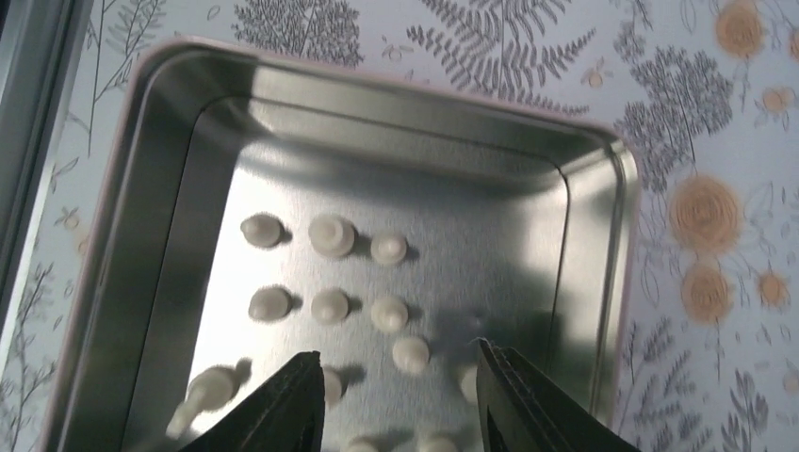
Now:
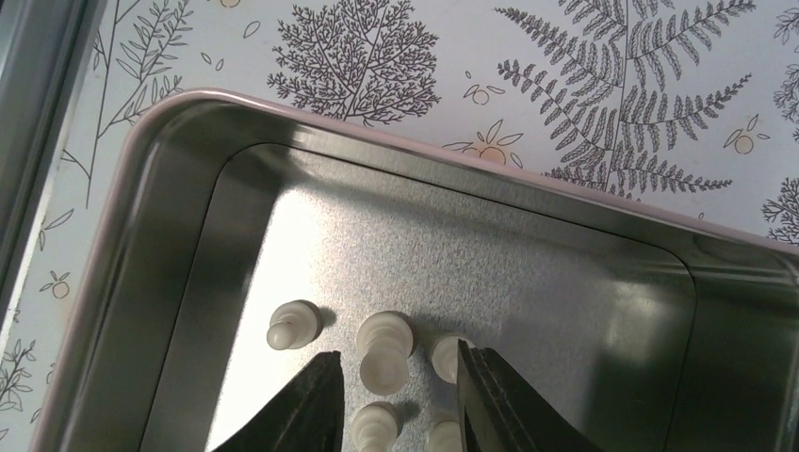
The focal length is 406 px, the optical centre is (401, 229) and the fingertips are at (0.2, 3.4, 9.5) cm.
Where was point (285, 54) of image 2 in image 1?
[241, 29]
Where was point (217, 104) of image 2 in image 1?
[195, 53]
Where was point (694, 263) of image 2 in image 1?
[566, 166]
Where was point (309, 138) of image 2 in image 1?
[268, 85]
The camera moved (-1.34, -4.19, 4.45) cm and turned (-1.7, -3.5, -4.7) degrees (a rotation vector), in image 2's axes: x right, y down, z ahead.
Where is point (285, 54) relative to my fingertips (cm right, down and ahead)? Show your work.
In image 1: (241, 29)
Lens distortion: small
Without the rotation = (241, 29) rotated by (1.7, 3.5, 4.7) degrees = (284, 7)
Disparity in y = 7 - 54 = -47 px
Pixels from centre = 7 - 229 = -222 px
Depth = (focal length * move down - pixels from centre * move ahead) / disparity = (406 * (-4.19) - (-222) * 4.45) / (-47) = (-1701.14 - (-987.9)) / (-47) = -713.24 / (-47) = 15.2 cm
Right of the camera = (x - centre x) * depth / focal length = (285 - 401) * 15.2 / 406 = -4.3 cm
Down from the camera = (y - centre y) * depth / focal length = (54 - 229) * 15.2 / 406 = -6.6 cm
From the fingertips = (right, down, depth) - fingertips = (-4.3, -6.6, 15.2) - (0.2, 3.4, 9.5) = (-4.5, -10.0, 5.7) cm
Between the fingers? no
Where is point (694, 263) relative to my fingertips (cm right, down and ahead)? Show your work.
In image 1: (566, 166)
Lens distortion: small
Without the rotation = (566, 166) rotated by (1.7, 3.5, 4.7) degrees = (602, 167)
Disparity in y = 167 - 263 = -96 px
Pixels from centre = 167 - 229 = -62 px
Depth = (focal length * move down - pixels from centre * move ahead) / disparity = (406 * (-4.19) - (-62) * 4.45) / (-96) = (-1701.14 - (-275.9)) / (-96) = -1425.24 / (-96) = 14.8 cm
Right of the camera = (x - centre x) * depth / focal length = (694 - 401) * 14.8 / 406 = 10.7 cm
Down from the camera = (y - centre y) * depth / focal length = (263 - 229) * 14.8 / 406 = 1.2 cm
From the fingertips = (right, down, depth) - fingertips = (10.7, 1.2, 14.8) - (0.2, 3.4, 9.5) = (10.5, -2.2, 5.3) cm
Between the fingers? no
